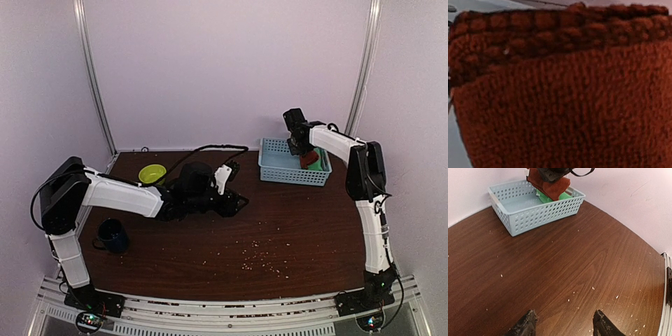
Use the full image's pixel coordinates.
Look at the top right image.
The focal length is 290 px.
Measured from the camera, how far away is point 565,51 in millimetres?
55

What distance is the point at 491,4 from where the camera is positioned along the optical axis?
0.147m

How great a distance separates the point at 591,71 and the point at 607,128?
0.45 inches

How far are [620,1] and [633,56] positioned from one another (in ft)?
0.828

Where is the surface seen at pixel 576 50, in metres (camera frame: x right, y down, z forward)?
(0.003, -0.006, 0.055)

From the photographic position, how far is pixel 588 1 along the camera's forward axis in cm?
28.7

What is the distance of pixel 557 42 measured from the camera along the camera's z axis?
55 millimetres

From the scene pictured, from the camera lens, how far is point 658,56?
0.058 m

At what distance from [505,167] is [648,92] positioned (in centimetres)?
3.4

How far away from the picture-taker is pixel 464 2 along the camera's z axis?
14.4 cm

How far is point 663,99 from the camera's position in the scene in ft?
0.192

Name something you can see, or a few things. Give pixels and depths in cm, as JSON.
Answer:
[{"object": "rust towel", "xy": [573, 146], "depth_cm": 5.6}]

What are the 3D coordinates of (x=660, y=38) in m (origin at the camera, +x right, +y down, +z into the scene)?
(0.021, -0.010, 0.059)

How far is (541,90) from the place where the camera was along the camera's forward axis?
0.055m

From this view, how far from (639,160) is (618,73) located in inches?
0.74
